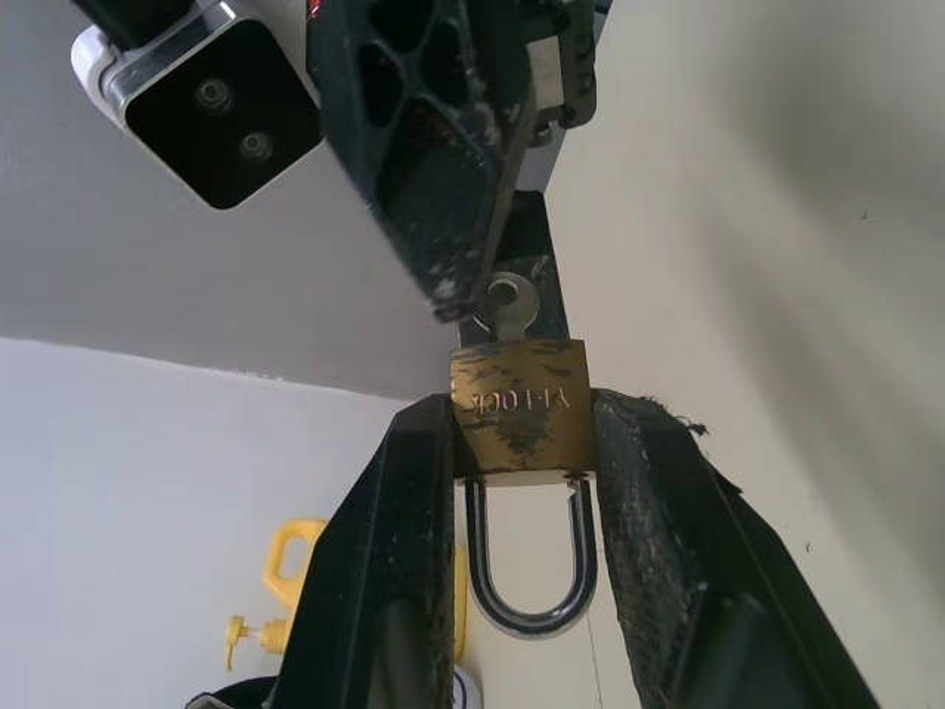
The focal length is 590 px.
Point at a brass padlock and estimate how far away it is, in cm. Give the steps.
Pixel: (521, 411)
Endpoints: (453, 413), (592, 405)
Span in pixels = √((592 - 453)² + (413 - 405)²) = 139 px
True span ≈ 2.2 cm
Depth = focal length · true span / span in pixels = 590 · 2.2 / 139 = 9.3 cm
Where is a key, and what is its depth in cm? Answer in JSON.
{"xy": [510, 303], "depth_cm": 11.4}
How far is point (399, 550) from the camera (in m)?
0.06
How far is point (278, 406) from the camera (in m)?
0.87
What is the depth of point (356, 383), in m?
0.91
